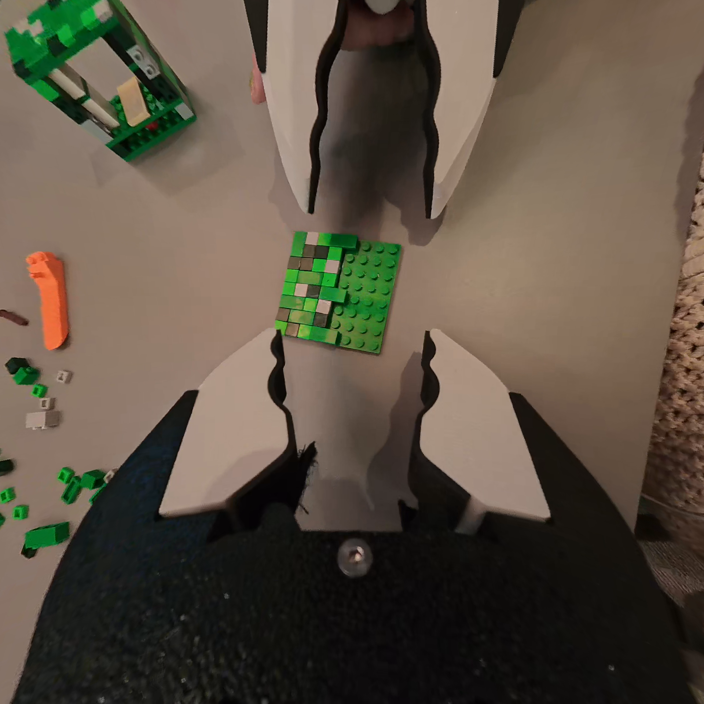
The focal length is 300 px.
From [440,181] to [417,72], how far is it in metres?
0.11

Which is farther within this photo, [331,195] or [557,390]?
[331,195]

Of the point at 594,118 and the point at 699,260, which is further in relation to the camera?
the point at 594,118

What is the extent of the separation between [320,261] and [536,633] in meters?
0.17

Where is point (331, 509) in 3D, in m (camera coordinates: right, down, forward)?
(-0.011, 0.086, 0.161)

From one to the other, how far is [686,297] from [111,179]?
1.202 feet

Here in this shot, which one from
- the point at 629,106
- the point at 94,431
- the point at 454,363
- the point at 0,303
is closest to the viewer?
the point at 454,363

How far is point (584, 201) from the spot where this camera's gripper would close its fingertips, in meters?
0.14

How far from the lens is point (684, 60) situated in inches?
6.08

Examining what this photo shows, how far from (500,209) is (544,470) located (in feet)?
0.49

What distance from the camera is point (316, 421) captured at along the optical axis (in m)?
0.17

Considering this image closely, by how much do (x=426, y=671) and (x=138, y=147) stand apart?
0.31 meters

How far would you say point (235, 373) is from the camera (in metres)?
0.10

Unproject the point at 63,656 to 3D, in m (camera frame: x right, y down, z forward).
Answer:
(-0.041, 0.043, 0.042)

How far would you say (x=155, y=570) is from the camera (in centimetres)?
5.1

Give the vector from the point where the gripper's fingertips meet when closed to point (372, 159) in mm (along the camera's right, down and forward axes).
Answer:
(12, -110, 39)

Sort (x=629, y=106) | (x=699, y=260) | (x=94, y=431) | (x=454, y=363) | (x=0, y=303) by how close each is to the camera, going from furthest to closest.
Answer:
(x=0, y=303)
(x=94, y=431)
(x=629, y=106)
(x=699, y=260)
(x=454, y=363)

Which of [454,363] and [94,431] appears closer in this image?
[454,363]

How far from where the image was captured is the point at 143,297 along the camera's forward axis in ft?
0.67

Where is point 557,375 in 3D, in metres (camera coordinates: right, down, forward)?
(0.103, 0.012, 0.148)

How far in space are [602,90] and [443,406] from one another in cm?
20.7

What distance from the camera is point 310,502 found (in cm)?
16.4

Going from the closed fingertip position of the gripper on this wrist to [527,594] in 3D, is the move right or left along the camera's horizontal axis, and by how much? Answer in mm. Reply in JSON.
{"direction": "right", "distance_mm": 27}

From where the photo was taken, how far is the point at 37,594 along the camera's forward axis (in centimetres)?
18.9

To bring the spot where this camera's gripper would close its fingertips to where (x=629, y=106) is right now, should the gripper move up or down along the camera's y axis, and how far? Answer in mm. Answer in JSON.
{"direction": "up", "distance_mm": 121}

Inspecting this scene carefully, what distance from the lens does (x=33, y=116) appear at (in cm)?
24.9

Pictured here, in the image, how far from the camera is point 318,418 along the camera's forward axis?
6.66 inches
